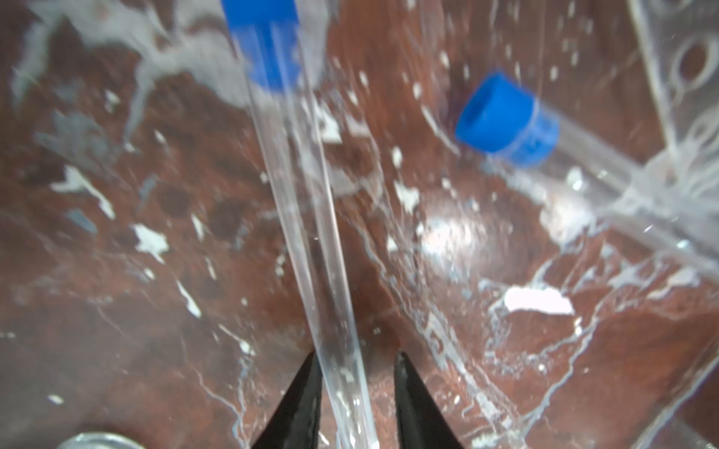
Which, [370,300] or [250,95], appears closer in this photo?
[250,95]

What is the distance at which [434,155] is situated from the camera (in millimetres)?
74

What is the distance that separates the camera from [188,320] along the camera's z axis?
90 mm

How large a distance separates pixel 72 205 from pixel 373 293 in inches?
3.81

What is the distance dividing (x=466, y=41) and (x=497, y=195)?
41 millimetres

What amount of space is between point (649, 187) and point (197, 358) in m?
0.163

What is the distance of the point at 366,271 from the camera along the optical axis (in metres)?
0.085

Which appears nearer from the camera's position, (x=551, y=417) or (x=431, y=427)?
(x=431, y=427)

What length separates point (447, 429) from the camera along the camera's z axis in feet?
0.200

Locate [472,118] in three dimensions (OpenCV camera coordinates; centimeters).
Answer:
(2.8, -2.4, 6.2)

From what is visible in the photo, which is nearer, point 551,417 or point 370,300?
point 370,300

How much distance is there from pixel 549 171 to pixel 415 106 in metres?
0.045

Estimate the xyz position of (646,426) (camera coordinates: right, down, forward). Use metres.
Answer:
(0.130, 0.085, 0.113)

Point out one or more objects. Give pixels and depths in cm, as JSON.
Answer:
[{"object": "tube", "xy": [304, 217], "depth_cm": 7.9}]

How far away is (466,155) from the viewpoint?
74 millimetres

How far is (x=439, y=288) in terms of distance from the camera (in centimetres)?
8.8

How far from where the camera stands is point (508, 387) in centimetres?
10.3

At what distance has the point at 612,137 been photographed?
0.241 feet
